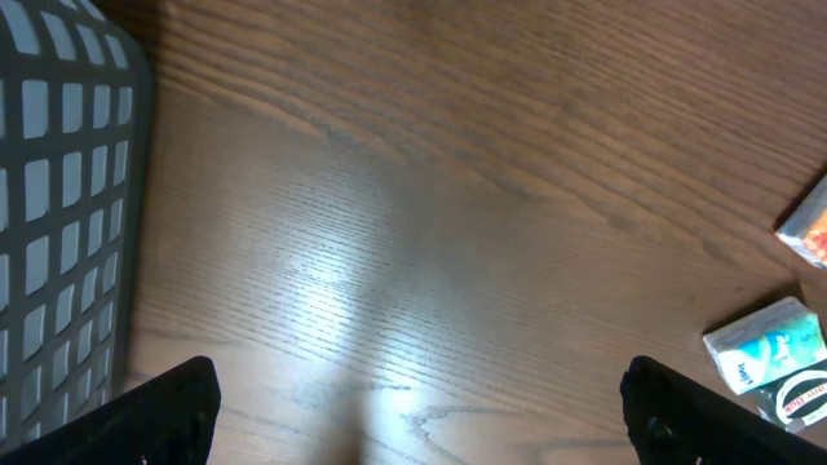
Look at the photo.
Query: Along the line the hand is pointing, how far ahead of the fingertips does the green packet at [763, 348] lie in centimetres? Round it. Use a full sentence.
Result: The forward offset of the green packet at [763, 348] from the gripper's fingertips along the tool axis is 18 centimeters.
Query: Looking at the image, does the green packet at [763, 348] sit to the right of the end effector?
Result: Yep
